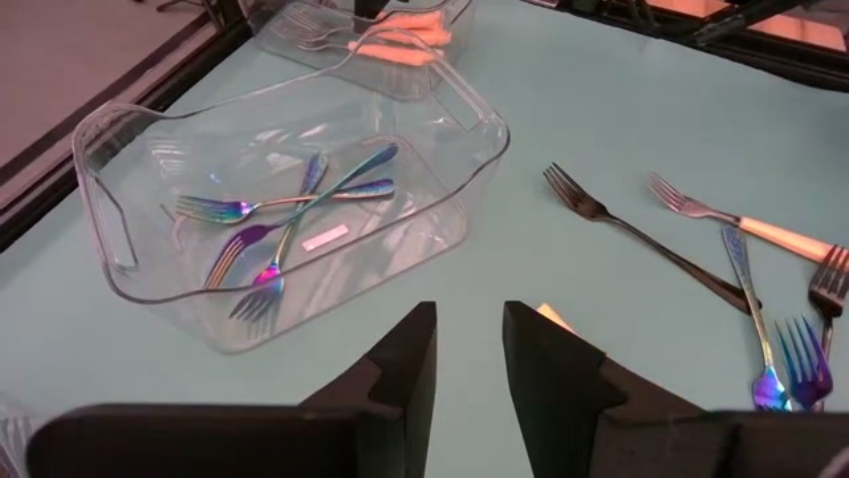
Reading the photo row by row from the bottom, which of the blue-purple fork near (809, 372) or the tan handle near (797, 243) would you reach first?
The blue-purple fork
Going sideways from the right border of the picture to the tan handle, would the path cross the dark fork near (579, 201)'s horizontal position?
No
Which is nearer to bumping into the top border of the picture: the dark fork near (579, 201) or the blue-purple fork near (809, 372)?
The dark fork
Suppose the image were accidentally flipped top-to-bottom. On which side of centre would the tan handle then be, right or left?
Right
